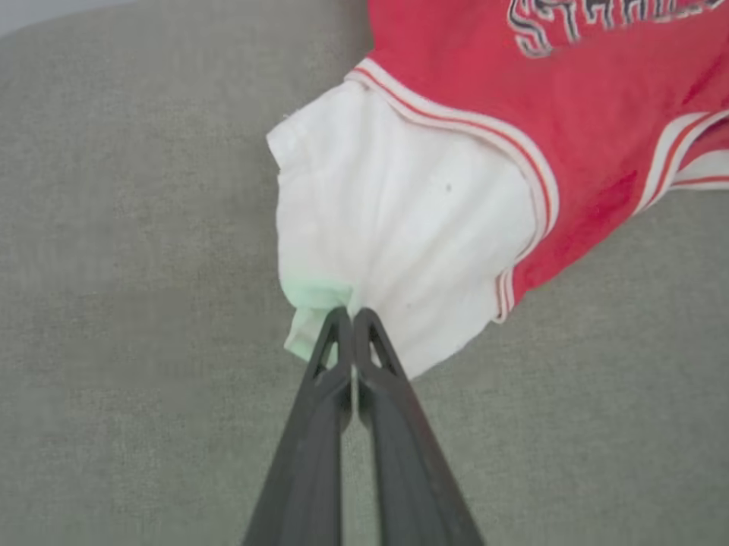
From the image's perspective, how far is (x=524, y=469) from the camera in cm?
18.3

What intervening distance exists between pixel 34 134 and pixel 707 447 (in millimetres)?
433

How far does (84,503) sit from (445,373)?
0.19m

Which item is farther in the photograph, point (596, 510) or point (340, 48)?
point (340, 48)

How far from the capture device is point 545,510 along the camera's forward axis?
0.18m

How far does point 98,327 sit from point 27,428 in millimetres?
63

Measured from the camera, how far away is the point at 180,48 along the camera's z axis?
243mm

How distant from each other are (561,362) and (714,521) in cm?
12.0

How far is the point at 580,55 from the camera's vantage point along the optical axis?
203mm

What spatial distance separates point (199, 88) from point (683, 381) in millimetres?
330

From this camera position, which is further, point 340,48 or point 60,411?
point 340,48

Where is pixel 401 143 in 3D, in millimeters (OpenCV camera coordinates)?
(16, -56, 163)

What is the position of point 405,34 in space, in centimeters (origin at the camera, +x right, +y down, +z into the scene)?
(2.2, -12.9, 20.3)

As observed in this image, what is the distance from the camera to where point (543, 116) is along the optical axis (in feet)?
0.60

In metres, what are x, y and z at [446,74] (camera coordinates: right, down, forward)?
(0.042, -0.100, 0.191)

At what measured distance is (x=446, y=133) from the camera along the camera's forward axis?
0.17 m

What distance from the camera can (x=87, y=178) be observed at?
0.21 metres

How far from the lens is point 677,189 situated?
22.5 cm

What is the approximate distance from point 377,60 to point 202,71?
0.12 meters

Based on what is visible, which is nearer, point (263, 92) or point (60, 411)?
point (60, 411)

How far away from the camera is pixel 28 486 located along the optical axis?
0.567 ft
